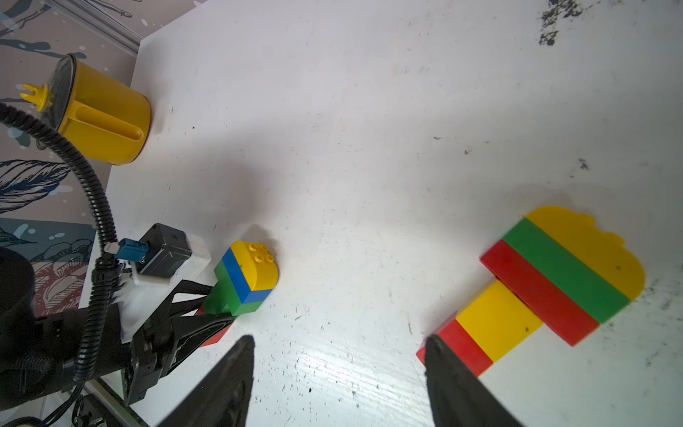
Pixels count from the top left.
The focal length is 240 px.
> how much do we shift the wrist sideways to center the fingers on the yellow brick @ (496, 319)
Just about 10.1 centimetres right.
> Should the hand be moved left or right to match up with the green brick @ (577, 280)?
From what I can see, right.
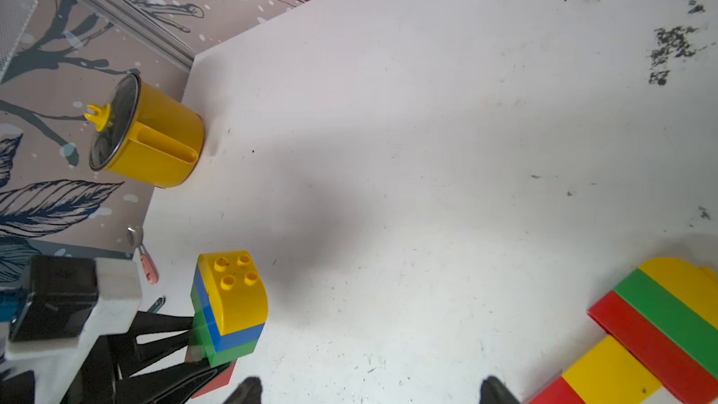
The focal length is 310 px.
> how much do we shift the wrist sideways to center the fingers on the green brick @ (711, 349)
Just about 18.3 centimetres right.
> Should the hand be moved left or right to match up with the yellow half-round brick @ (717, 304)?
From what I can see, right.
